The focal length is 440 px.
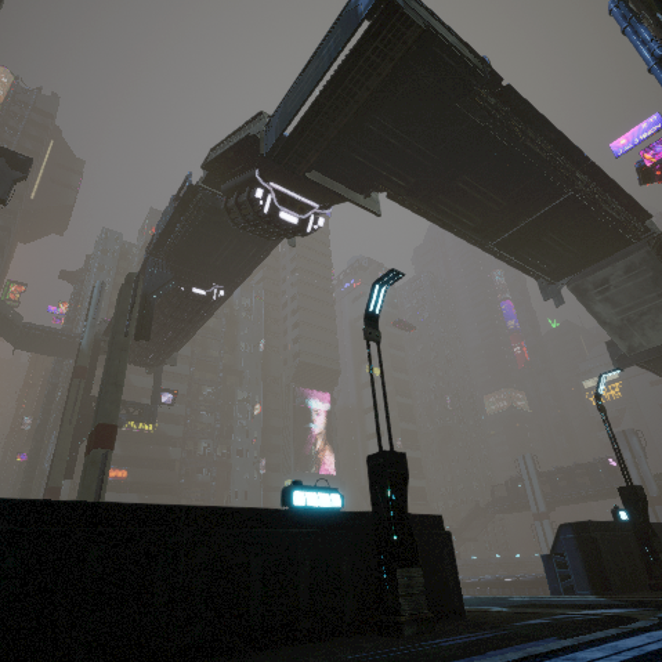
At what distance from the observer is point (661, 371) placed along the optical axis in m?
28.4

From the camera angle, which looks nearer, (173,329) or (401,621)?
(401,621)

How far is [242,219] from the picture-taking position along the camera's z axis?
19.0 m

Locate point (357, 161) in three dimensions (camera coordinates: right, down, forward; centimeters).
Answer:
(92, -622, 1614)

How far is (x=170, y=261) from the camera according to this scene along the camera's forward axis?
989 inches

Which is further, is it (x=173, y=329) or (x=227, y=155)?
(x=173, y=329)

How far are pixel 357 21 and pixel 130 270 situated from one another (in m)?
64.7

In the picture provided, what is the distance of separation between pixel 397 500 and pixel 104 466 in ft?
44.8

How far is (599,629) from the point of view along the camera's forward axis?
692cm

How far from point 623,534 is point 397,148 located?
14.9 meters

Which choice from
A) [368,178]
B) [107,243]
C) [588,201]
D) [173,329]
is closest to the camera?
[368,178]

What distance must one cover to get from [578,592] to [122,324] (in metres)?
20.8

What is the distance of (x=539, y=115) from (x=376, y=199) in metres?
6.46

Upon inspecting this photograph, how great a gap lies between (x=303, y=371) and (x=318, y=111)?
2527 inches

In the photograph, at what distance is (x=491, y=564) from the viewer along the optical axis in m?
71.5

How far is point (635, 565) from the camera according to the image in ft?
46.1

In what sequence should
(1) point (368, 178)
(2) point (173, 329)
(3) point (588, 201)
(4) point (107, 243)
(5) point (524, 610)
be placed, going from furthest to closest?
(4) point (107, 243) → (2) point (173, 329) → (3) point (588, 201) → (1) point (368, 178) → (5) point (524, 610)

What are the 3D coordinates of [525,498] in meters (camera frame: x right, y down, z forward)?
(28.65, 24.62, 66.30)

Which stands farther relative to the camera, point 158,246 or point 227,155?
point 158,246

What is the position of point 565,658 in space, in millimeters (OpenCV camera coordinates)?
(2601, 3635, 5006)

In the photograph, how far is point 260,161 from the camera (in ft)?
54.1

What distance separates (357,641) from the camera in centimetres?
696

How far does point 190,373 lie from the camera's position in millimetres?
64508
